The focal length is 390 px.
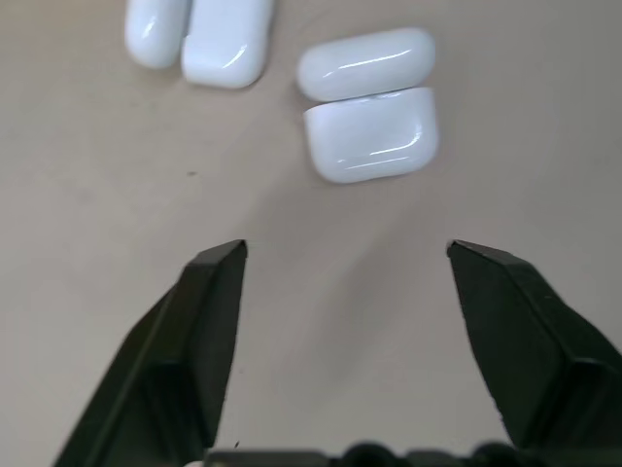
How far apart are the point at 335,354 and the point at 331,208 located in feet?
0.18

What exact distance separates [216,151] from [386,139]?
65 mm

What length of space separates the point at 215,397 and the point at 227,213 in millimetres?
87

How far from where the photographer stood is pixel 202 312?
68 millimetres

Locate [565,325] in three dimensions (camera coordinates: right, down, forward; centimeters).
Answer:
(4.3, 1.6, 6.5)

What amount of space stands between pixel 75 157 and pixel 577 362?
17.2 cm

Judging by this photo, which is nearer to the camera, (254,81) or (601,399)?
(601,399)

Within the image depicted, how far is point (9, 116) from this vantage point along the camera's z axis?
15.2cm

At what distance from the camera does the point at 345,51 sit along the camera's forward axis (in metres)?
0.13

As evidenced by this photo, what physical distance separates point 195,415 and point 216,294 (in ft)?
0.07

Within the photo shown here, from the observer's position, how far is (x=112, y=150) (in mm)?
150

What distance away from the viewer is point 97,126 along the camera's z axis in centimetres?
14.9

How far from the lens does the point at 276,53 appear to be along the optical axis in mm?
148

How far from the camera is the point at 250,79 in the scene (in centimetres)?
14.5

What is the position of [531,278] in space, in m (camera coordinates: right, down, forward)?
(0.043, 0.009, 0.074)

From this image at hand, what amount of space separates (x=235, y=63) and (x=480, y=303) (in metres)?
0.11

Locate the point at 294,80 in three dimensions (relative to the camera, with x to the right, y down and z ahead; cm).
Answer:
(-0.6, -6.0, 14.8)

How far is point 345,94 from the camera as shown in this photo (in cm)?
13.0

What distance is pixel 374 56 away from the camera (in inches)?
4.98

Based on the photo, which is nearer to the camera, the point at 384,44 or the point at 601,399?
the point at 601,399
